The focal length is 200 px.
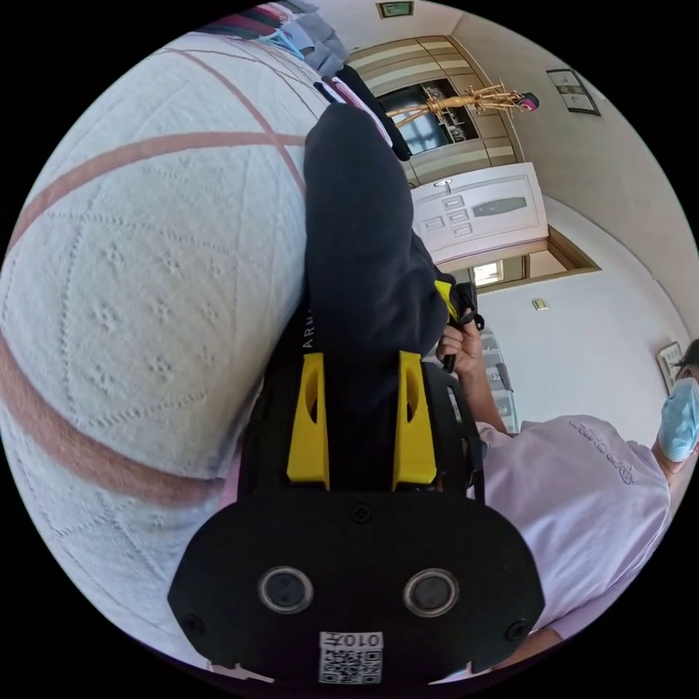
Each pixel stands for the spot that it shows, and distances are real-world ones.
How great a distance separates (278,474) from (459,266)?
8.378 feet

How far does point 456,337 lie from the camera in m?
0.403

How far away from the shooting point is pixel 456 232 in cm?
176.2

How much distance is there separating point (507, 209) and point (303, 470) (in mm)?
2599

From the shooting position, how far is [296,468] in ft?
0.207

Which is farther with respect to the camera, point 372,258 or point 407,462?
point 372,258

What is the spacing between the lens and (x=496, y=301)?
1257 millimetres

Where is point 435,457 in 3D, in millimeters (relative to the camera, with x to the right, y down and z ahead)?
(31, 37, 66)

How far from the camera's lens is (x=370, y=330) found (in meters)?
0.108

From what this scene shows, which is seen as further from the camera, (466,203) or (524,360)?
(466,203)

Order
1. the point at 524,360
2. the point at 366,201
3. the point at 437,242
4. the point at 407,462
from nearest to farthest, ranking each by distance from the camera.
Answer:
1. the point at 407,462
2. the point at 366,201
3. the point at 524,360
4. the point at 437,242

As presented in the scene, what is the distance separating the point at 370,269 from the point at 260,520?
114 mm

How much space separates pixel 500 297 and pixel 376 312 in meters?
1.649

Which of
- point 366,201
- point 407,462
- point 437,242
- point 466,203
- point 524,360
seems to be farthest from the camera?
point 437,242

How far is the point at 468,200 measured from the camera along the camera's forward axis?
1483mm

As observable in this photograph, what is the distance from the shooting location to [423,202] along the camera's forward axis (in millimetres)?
1648

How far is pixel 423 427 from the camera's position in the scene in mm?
76

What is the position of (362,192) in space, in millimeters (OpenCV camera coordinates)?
(6, -89, 90)

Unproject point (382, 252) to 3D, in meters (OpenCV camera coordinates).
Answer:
(0.017, -0.056, 0.101)

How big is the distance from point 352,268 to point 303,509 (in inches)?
4.14

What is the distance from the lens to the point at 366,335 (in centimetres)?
10.8

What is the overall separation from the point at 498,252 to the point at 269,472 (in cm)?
265.3

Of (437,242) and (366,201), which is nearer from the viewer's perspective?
(366,201)
